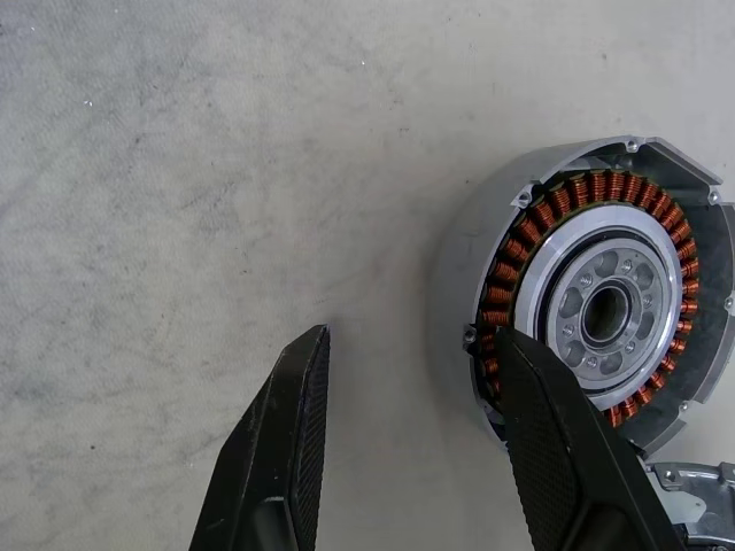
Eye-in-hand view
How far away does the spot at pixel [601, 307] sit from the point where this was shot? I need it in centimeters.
Its depth is about 11.7 centimeters.
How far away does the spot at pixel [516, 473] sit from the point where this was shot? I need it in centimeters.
Its depth is about 8.5 centimeters.
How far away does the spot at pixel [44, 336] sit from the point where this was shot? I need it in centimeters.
Its depth is about 9.0 centimeters.
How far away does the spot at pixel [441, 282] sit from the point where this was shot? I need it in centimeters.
Its depth is about 11.1 centimeters.
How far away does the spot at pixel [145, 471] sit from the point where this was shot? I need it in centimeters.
Its depth is about 9.9 centimeters.
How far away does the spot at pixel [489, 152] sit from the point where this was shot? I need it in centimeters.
Its depth is about 12.3 centimeters.
